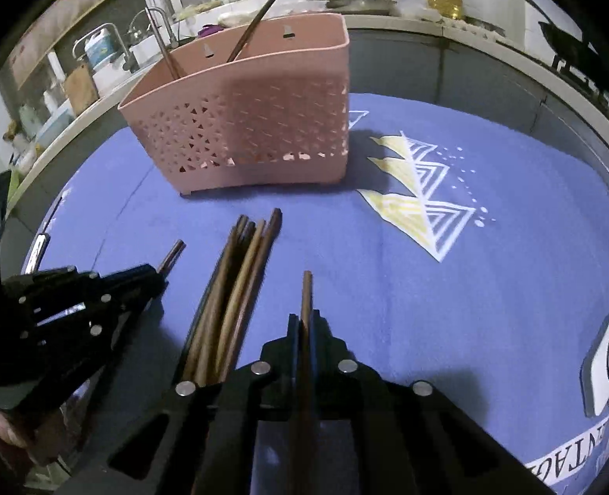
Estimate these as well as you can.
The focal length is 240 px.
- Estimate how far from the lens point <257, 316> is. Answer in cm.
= 13.2
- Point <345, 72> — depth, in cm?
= 10.3
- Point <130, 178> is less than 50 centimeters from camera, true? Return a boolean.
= true
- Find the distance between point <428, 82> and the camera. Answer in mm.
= 557
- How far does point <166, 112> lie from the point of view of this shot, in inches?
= 4.8
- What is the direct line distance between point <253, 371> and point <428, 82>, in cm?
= 85.4
